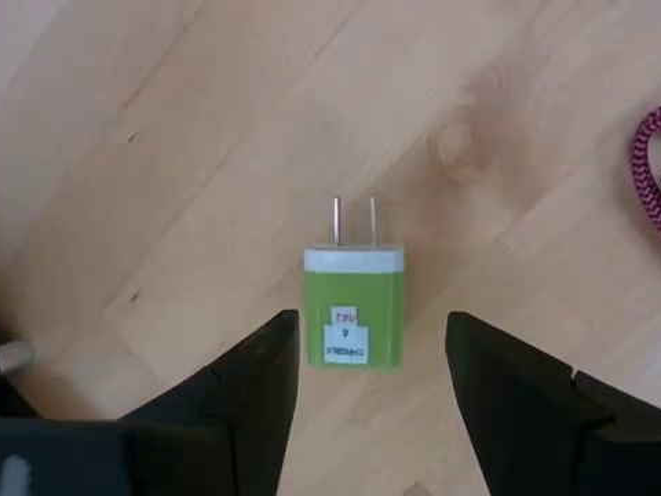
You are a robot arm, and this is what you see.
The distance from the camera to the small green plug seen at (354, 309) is 0.13 m.
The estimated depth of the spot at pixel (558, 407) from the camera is 0.06 m.
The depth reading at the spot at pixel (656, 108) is 0.15 m.
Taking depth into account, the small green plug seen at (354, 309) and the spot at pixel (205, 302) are 0.07 m apart.
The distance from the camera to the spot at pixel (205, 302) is 0.17 m.
